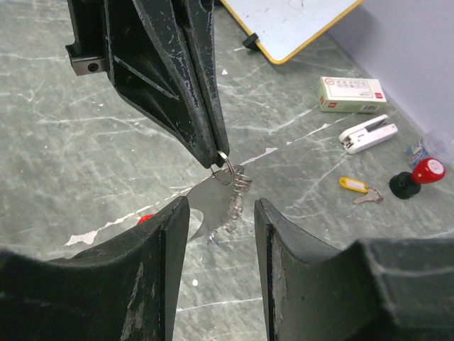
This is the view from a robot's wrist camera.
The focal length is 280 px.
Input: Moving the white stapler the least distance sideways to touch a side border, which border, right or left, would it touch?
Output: right
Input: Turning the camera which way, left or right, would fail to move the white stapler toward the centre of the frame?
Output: left
